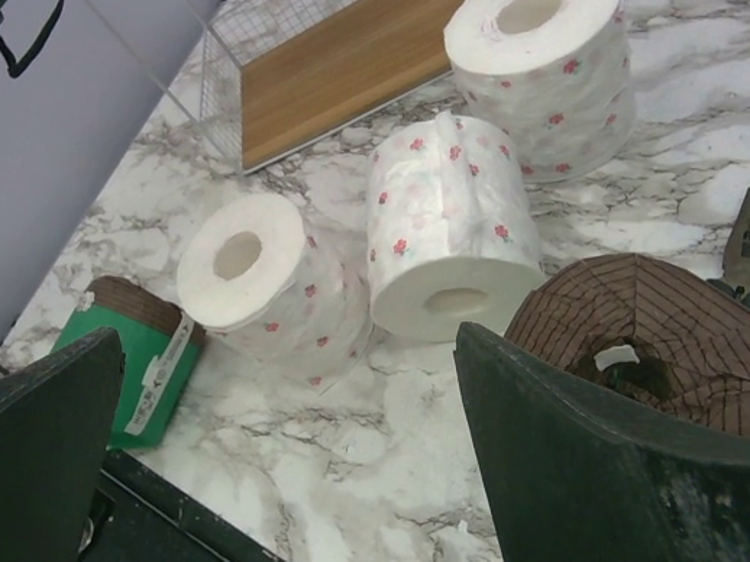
[request] distance from camera to the brown-ended roll @ (646, 328)?
(a) 23 cm (b) 48 cm
[reply] (a)
[request] How far do I need to slide sideways to line up with the brown-ended roll @ (646, 328)?
(a) 14 cm left (b) 14 cm right
[reply] (b)
